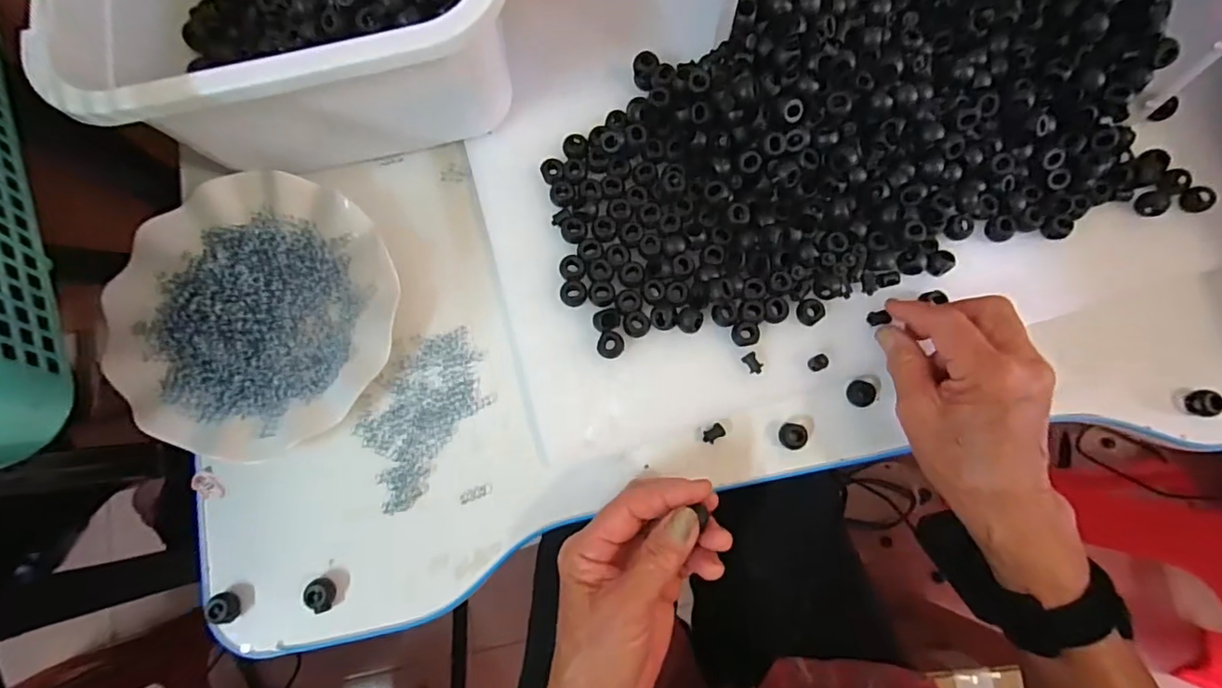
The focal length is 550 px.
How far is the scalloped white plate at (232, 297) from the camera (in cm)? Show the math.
Opposite edges: (100, 303), (399, 303)
True span ≈ 19.4 cm
Apparent span = 399 - 100 = 299 px
Depth = focal length · true span / apparent span = 550 · 19.4 / 299 = 35.7 cm
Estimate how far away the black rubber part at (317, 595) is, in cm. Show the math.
Opposite edges: (319, 577), (319, 613)
True span ≈ 2.2 cm
Apparent span = 613 - 577 = 36 px
Depth = focal length · true span / apparent span = 550 · 2.2 / 36 = 33.6 cm
